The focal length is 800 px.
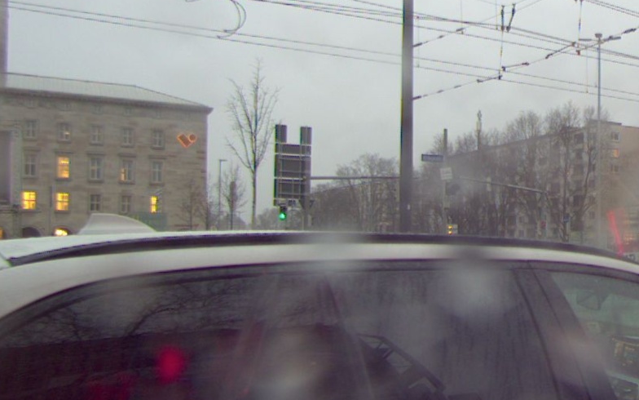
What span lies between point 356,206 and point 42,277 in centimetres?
83

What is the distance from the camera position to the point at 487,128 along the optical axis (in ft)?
75.7

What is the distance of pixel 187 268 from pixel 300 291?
0.30 metres

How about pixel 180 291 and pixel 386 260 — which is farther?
pixel 386 260

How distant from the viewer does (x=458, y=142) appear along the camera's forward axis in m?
23.2

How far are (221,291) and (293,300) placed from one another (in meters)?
0.19

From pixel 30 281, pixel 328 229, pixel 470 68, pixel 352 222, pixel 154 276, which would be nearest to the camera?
pixel 30 281

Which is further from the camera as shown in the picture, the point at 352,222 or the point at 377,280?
the point at 352,222

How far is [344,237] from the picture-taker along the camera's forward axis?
7.47ft

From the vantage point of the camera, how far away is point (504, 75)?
74.9 ft

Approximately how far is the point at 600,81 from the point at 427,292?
44.4 feet

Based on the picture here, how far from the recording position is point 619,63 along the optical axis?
1444cm

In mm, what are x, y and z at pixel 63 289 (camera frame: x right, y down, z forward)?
(-558, 196, 1955)

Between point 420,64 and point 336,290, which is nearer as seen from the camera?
point 336,290

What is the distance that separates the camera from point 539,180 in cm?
5158

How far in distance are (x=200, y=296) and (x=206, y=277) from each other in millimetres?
49

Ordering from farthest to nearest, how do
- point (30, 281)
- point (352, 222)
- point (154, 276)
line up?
point (352, 222)
point (154, 276)
point (30, 281)

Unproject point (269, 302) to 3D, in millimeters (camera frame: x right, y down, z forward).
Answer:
(-128, 264, 2213)

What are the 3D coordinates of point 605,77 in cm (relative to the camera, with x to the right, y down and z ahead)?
(534, -223, 1452)

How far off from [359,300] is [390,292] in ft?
0.30

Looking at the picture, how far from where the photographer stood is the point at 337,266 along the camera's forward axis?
2.21 m

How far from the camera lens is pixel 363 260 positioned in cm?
223

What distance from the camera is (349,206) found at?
2388 mm
